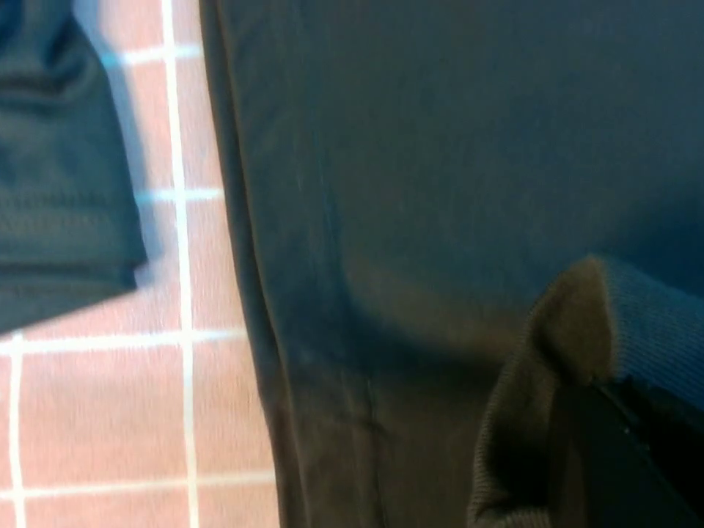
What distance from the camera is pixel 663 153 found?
7.05 inches

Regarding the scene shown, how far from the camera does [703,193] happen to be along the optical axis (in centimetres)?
17.8

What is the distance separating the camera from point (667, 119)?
0.588 feet

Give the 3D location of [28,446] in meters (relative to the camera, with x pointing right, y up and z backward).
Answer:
(-0.088, -0.050, -0.182)

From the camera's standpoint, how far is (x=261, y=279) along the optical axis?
0.579 ft

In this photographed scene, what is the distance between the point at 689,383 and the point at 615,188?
7.5cm

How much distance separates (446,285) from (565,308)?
0.169ft

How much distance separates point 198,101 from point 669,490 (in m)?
0.151

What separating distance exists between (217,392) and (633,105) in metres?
0.137

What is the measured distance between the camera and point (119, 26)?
18.7 centimetres

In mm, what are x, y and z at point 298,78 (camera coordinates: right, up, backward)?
(-14, 51, -182)

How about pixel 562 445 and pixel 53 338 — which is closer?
pixel 562 445

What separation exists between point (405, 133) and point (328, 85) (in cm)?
2.5

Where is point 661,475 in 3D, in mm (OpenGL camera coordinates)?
(42, -28, -89)

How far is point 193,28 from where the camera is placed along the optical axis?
18.7cm

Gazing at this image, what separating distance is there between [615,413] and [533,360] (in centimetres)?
2.8

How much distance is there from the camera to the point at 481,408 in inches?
6.91

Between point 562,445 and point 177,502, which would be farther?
point 177,502

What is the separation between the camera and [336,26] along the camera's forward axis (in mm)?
184

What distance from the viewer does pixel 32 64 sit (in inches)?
6.98
